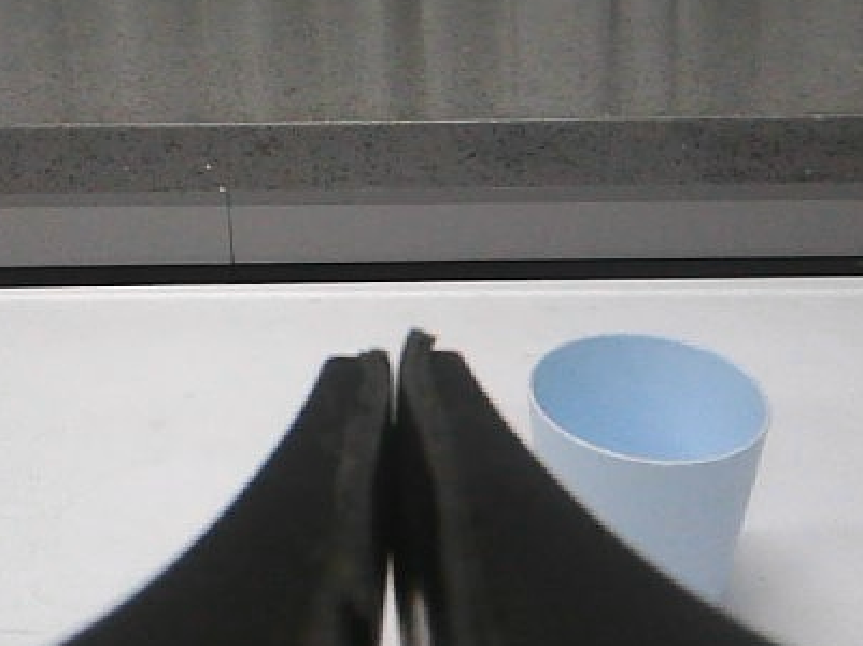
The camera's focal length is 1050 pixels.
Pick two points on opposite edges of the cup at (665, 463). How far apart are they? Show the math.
True size ≈ 6.8 cm
Endpoints: (531, 428), (752, 486)
Apparent size = √((752 − 531)² + (486 − 428)²) = 228 px
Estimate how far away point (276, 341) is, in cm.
53.3
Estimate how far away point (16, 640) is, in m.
0.353
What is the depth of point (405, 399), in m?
0.112
